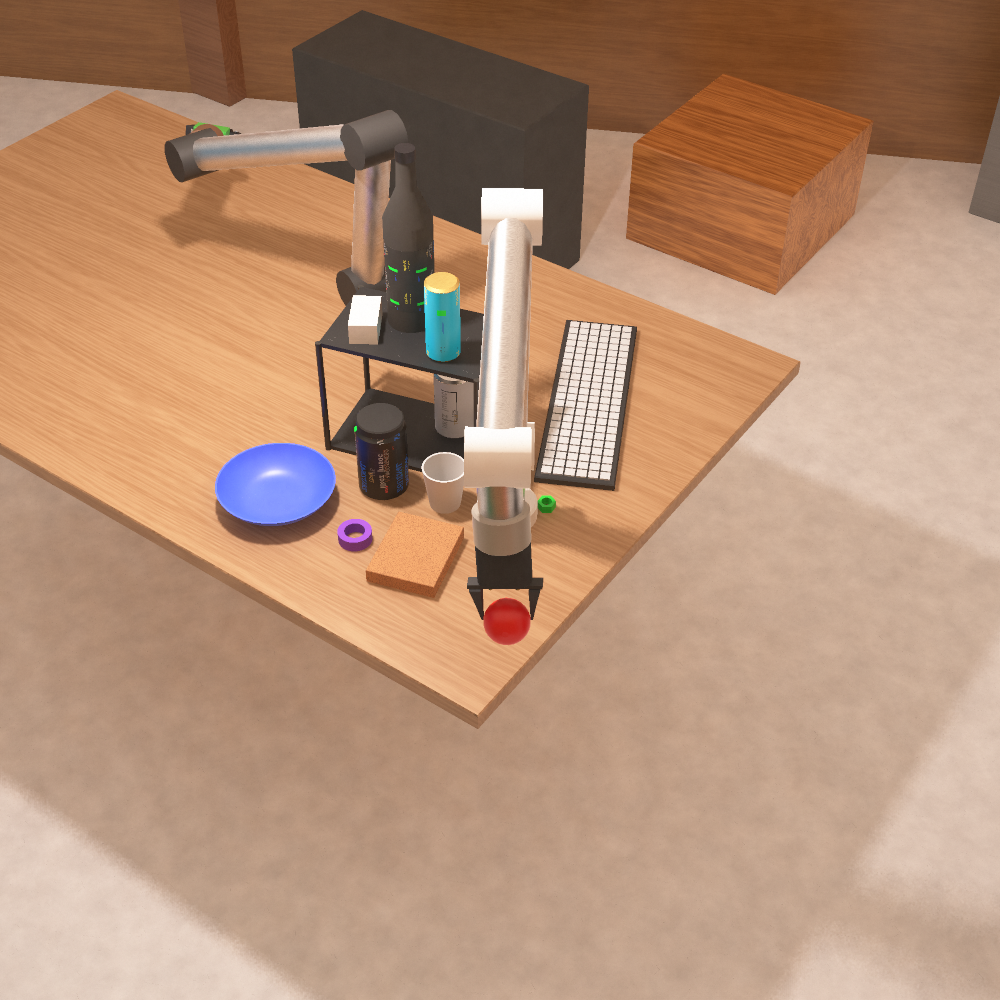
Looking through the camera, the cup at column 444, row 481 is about 2.20 metres away.
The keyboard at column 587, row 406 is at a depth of 2.43 metres.
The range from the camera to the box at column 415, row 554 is 2.16 metres.
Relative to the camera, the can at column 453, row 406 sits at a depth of 2.33 metres.
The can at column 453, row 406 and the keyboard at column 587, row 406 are 0.25 metres apart.
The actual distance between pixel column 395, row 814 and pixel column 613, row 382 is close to 0.94 metres.
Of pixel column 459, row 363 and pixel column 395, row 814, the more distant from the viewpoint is pixel column 395, row 814.
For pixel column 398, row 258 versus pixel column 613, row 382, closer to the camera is pixel column 398, row 258.
